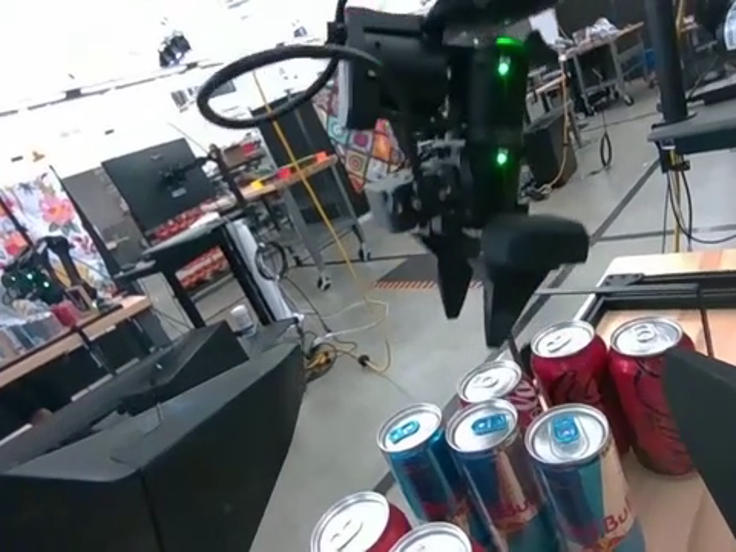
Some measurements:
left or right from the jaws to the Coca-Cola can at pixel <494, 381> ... right
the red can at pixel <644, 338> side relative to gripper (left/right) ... right
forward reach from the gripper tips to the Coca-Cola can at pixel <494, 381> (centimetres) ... 25.3
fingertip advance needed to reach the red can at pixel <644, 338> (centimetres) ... 24.5
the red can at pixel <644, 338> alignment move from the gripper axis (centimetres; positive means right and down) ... [14.5, 11.5]
